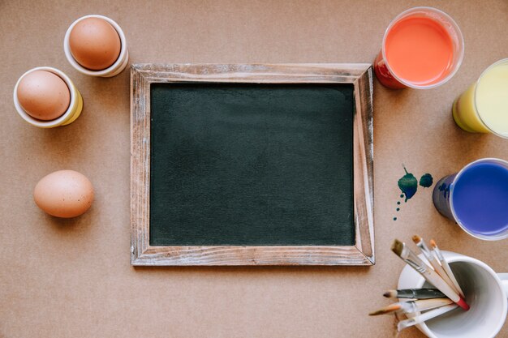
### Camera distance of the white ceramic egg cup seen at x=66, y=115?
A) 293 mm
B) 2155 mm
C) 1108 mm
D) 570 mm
D) 570 mm

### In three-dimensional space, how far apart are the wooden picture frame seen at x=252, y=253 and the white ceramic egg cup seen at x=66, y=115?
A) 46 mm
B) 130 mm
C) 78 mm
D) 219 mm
D) 219 mm

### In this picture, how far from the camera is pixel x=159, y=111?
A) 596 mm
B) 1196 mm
A) 596 mm

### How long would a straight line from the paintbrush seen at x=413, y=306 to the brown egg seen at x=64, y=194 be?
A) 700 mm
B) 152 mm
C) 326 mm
C) 326 mm

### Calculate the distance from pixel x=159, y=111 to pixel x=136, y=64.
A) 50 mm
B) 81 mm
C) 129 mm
A) 50 mm

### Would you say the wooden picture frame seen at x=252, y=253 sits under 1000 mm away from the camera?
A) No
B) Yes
B) Yes

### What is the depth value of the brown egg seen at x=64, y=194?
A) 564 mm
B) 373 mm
A) 564 mm

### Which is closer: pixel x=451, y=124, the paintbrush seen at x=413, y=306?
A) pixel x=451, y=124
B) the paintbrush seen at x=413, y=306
B) the paintbrush seen at x=413, y=306

